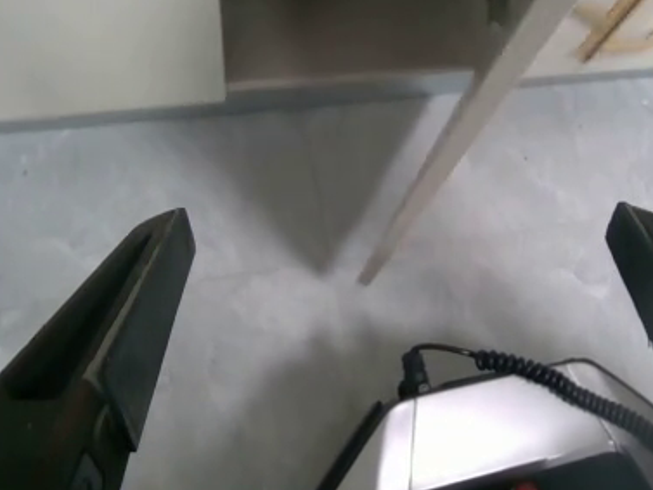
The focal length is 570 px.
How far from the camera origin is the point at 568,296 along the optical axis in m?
0.887

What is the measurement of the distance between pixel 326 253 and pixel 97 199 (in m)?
0.340

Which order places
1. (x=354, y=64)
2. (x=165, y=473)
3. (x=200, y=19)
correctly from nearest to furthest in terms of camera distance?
(x=200, y=19) < (x=165, y=473) < (x=354, y=64)

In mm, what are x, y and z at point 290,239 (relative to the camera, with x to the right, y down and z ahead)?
(-56, -9, 861)

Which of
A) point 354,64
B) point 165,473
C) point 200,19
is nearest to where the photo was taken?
point 200,19

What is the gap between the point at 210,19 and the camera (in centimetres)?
64.4

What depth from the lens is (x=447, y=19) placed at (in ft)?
2.856

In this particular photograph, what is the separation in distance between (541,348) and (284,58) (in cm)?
57.9

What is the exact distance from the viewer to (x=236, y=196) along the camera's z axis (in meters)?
0.869

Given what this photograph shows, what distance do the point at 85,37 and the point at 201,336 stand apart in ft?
1.313

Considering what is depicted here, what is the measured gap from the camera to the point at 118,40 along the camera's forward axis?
0.648m

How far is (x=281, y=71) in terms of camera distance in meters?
0.791

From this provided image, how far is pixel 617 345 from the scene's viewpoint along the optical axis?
87.2cm

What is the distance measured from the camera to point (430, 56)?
0.846m

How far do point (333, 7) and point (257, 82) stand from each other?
0.183 m

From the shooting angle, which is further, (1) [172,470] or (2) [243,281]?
(2) [243,281]

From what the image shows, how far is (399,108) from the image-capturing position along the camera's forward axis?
955 millimetres

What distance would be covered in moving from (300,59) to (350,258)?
29.9 cm

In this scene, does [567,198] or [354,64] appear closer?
[354,64]

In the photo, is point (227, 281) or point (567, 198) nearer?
point (227, 281)

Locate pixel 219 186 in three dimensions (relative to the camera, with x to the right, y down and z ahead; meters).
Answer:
(-0.163, -0.090, 0.869)

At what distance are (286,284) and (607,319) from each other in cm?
51.6

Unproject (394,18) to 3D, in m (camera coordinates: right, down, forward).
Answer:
(0.102, -0.347, 0.860)
